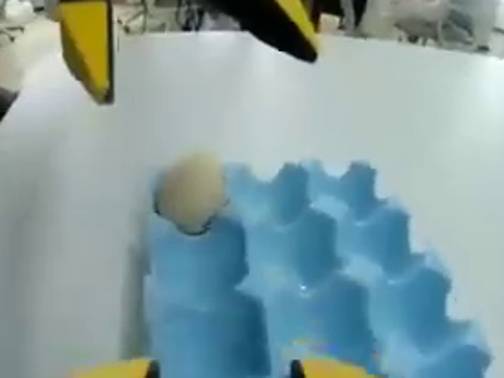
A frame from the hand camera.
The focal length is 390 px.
**Taking the tan egg as the reference point, is the blue egg tray at [306, 270] to the right or to the left in the picture?**
right

**Is a finger opening of 60 millimetres too small for the tan egg?**
nope

**To bring the tan egg over to the blue egg tray at [306, 270], does the robot need to move it down or up in the image?**
down

